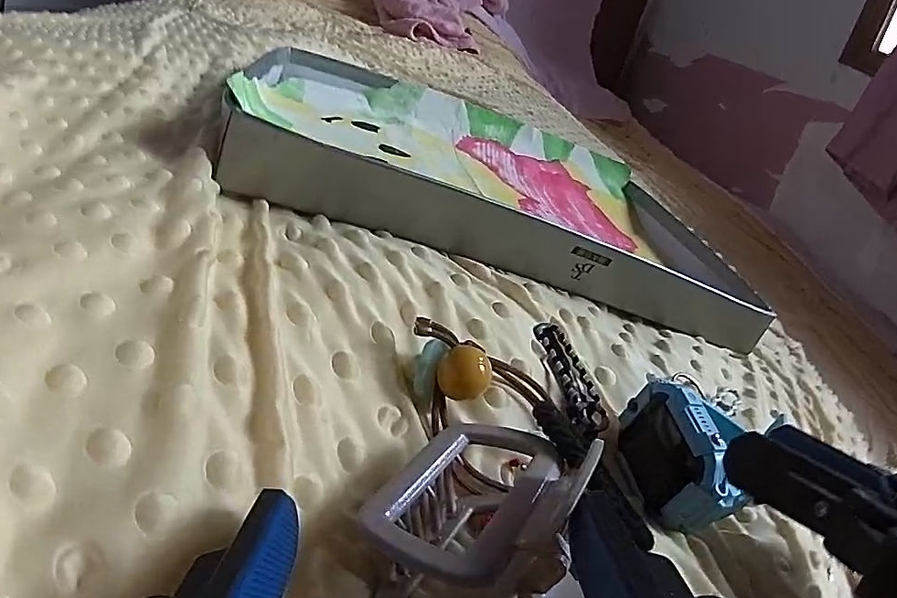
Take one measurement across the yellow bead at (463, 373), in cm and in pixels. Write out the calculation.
Actual size ~ 1.8 cm
Edges: (444, 393), (484, 353)
Apparent size = sqrt((484 - 444)**2 + (393 - 353)**2) = 57 px
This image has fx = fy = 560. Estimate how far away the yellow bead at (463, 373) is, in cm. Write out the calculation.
Distance = focal length * actual size / apparent size = 560 * 1.8 / 57 = 17.7 cm
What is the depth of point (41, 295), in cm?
12.4
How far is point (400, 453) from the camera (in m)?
0.163
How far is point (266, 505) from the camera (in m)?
0.107
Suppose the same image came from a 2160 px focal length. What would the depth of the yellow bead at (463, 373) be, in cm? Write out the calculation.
Distance = focal length * actual size / apparent size = 2160 * 1.8 / 57 = 68.2 cm
